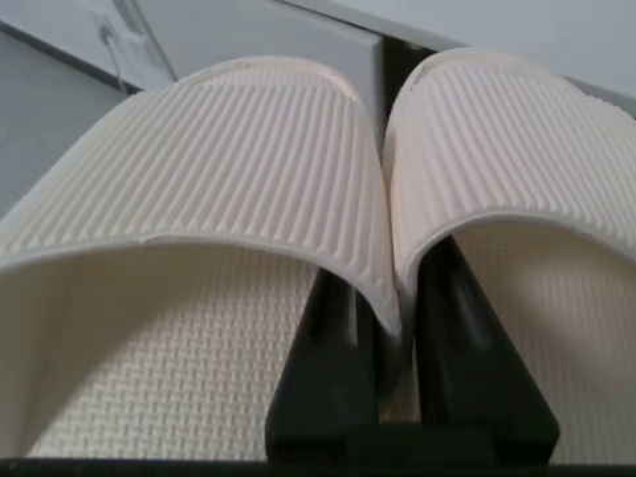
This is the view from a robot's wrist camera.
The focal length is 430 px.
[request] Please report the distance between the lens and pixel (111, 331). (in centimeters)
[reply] 16.9 cm
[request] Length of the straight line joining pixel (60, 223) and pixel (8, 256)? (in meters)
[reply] 0.024 m
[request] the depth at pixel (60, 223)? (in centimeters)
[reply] 11.3 cm
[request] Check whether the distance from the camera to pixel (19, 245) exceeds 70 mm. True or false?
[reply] true
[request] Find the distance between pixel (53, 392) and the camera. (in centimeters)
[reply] 15.7 cm
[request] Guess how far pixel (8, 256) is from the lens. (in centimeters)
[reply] 12.4 cm
